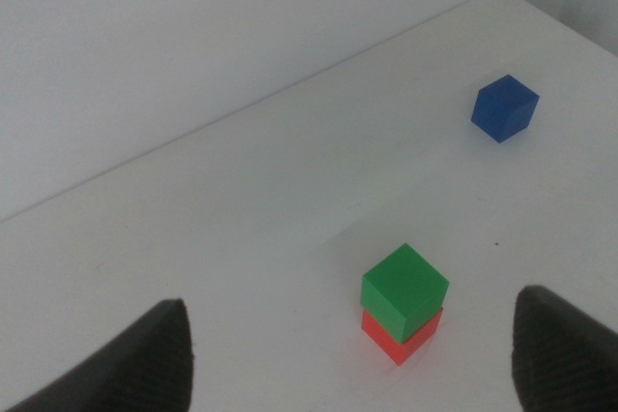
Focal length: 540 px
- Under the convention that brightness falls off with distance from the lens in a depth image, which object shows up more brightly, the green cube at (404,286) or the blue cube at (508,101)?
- The green cube
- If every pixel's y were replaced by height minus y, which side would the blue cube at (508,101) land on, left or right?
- Right
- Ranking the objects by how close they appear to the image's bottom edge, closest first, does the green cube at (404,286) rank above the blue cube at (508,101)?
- Yes
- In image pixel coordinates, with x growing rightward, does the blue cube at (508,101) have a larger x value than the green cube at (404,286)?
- Yes
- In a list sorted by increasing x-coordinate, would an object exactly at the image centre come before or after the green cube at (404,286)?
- Before
